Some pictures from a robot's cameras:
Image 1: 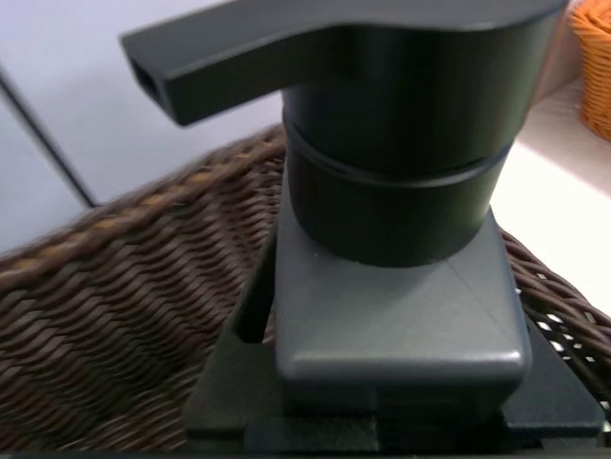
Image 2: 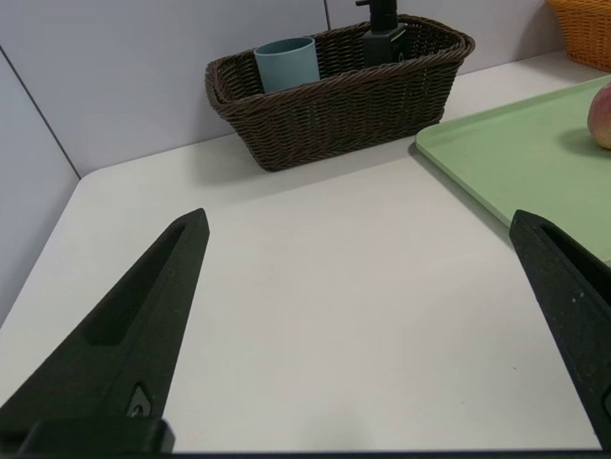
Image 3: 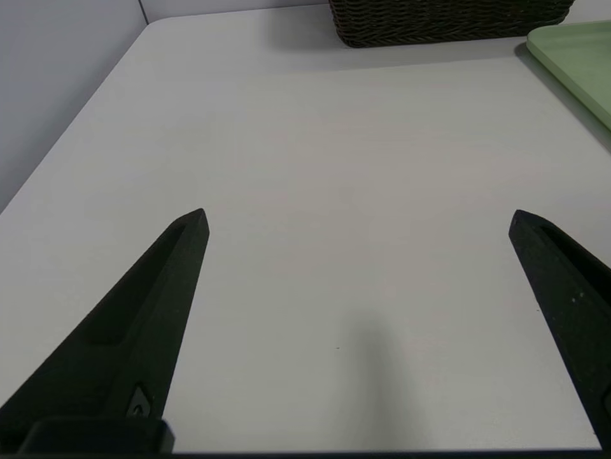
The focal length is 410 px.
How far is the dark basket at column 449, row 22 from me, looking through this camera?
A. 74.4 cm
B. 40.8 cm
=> B.
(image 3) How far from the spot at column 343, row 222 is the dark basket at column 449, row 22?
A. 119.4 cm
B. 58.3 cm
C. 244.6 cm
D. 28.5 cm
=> D.
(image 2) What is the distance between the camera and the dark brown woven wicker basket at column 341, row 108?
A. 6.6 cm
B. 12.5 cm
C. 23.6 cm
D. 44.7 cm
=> D.
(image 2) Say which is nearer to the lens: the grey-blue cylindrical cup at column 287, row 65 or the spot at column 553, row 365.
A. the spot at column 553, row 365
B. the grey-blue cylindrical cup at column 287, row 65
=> A.
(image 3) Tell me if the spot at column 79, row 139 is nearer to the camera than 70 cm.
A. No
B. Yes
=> B.
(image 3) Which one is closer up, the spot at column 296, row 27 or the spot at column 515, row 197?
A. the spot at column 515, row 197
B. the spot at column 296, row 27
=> A.
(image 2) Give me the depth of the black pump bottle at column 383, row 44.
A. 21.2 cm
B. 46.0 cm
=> B.
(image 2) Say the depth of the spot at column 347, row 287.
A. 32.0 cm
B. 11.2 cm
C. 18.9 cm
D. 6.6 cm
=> A.
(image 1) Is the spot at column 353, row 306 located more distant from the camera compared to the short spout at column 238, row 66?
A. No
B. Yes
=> B.
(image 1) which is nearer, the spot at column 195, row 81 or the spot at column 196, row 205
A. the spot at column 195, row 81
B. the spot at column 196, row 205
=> A.
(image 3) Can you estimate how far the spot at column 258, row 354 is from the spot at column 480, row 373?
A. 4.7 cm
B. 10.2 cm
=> B.
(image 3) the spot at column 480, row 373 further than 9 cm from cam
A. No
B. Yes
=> B.
